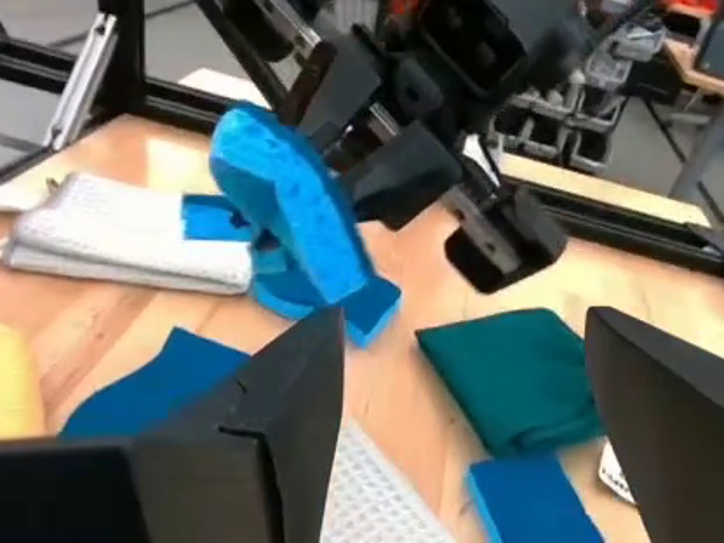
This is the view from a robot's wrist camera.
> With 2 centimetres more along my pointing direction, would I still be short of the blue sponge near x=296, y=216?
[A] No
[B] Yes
B
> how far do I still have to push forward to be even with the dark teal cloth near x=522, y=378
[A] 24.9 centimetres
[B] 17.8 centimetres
A
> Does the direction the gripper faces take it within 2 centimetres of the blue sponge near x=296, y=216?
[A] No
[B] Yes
A
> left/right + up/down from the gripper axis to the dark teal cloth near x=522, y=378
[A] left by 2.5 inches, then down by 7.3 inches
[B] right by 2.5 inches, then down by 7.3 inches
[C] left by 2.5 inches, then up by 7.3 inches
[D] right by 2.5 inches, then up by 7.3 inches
B
